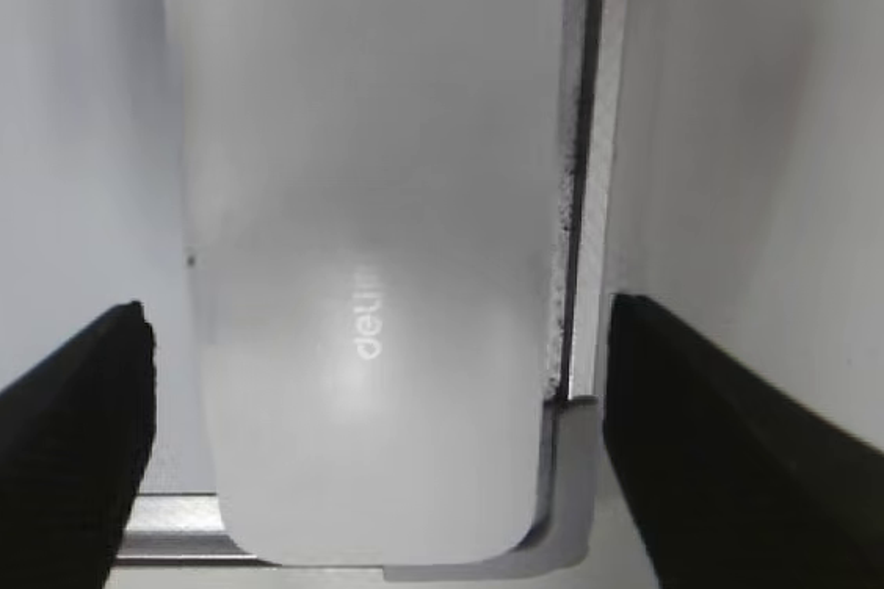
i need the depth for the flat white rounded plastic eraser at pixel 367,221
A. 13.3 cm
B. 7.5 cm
A

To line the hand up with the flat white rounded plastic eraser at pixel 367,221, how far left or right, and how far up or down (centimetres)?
left: 0.1 cm and up: 1.3 cm

